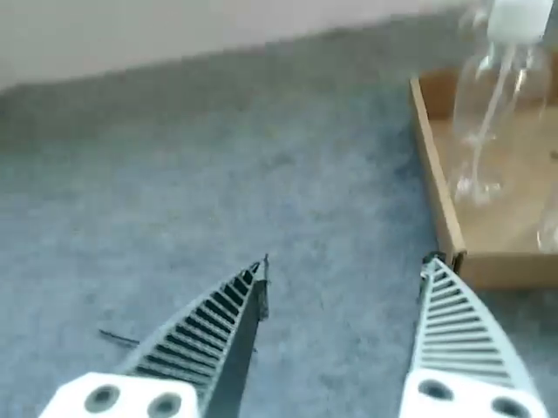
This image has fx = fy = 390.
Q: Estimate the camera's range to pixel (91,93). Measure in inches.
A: 18.6 in.
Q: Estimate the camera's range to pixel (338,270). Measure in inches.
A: 9.5 in.
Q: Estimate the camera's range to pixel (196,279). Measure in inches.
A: 10.4 in.
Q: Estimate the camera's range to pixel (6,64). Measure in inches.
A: 20.0 in.
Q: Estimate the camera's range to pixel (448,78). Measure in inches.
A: 10.9 in.
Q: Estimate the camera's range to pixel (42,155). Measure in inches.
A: 16.2 in.
